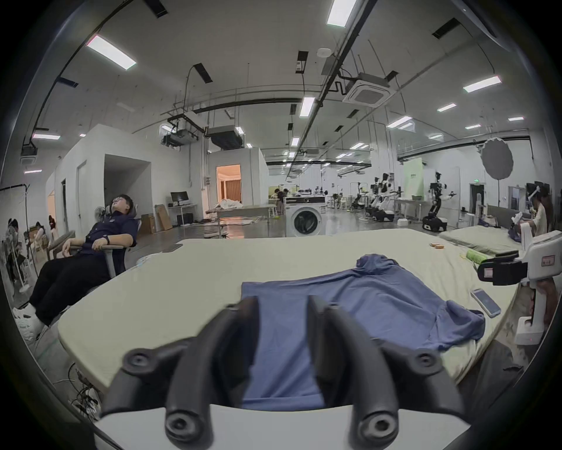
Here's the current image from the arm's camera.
1. Find the distance between pixel (207, 235) and the camera.
A. 1.92 metres
B. 9.37 metres
C. 5.52 metres
D. 3.25 metres
D. 3.25 metres
2. How far back from the lens is pixel (159, 202)?
A. 2.25 metres
B. 4.70 metres
B. 4.70 metres
3. Could you estimate how much farther pixel (148, 282) is from the camera than pixel (368, 300)?
A. 0.18 metres
B. 0.09 metres
C. 0.04 metres
B. 0.09 metres
4. Of pixel (267, 156) and pixel (339, 101), which has the smaller depth?
A. pixel (339, 101)
B. pixel (267, 156)
A. pixel (339, 101)
5. Pixel (306, 157) is how far from the camera?
A. 18.74 metres
B. 83.09 metres
C. 8.90 metres
D. 39.46 metres
C. 8.90 metres
6. Please estimate how far pixel (148, 282) lies from pixel (159, 202).
A. 12.03 metres
B. 5.66 metres
C. 2.67 metres
B. 5.66 metres
7. how far apart pixel (306, 157) and pixel (368, 300)
A. 4.08 metres
B. 9.49 metres
C. 2.67 metres
D. 6.22 metres
B. 9.49 metres
